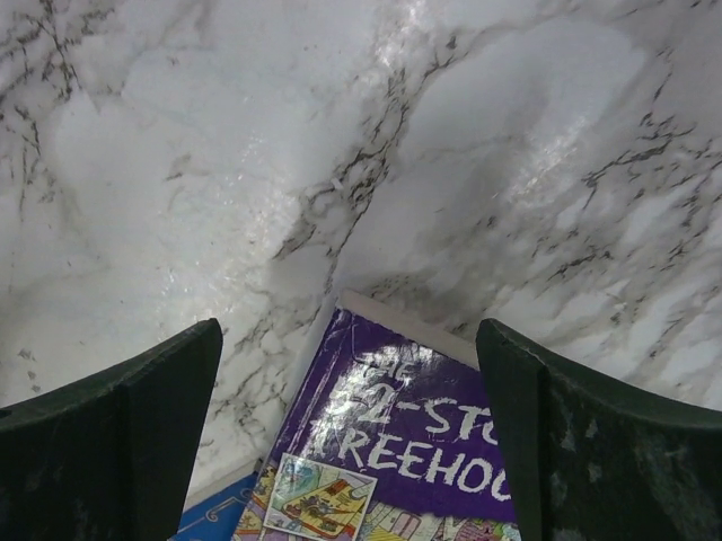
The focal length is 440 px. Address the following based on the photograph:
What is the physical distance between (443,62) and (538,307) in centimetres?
9.5

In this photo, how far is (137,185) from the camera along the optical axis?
0.171 m

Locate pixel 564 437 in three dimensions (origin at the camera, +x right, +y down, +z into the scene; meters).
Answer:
(0.039, 0.032, 0.084)

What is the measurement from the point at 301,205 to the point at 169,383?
3.19 inches

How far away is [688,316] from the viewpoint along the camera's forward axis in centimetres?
16.4

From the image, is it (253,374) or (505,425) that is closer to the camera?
(505,425)

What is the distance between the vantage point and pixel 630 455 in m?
0.064

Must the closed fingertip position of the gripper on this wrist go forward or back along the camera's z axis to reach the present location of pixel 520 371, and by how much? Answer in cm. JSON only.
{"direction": "back", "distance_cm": 4.1}

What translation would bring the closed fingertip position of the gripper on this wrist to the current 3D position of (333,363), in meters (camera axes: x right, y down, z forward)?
(-0.006, 0.013, 0.012)

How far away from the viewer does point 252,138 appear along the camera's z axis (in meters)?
0.160

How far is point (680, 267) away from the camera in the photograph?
0.159 m

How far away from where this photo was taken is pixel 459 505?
0.567ft

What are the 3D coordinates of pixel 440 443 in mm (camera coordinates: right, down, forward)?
(29, 64, 166)

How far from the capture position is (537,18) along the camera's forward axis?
13.8 centimetres

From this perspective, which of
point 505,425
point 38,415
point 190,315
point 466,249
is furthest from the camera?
point 190,315

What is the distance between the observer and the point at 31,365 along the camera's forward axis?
0.206 m

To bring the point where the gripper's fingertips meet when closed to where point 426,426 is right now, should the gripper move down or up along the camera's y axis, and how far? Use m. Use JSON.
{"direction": "down", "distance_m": 0.037}

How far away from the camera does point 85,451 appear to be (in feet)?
0.258

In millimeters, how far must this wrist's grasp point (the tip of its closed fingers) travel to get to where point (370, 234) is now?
39

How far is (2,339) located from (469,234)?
8.49 inches

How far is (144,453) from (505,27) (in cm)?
15.8

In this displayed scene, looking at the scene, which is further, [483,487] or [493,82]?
[483,487]

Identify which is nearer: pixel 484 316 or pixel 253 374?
pixel 484 316

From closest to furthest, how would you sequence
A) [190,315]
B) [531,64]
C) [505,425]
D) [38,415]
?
1. [38,415]
2. [505,425]
3. [531,64]
4. [190,315]

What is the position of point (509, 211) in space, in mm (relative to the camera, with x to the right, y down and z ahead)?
(52, -22, 159)

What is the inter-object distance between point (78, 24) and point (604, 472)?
20.2cm
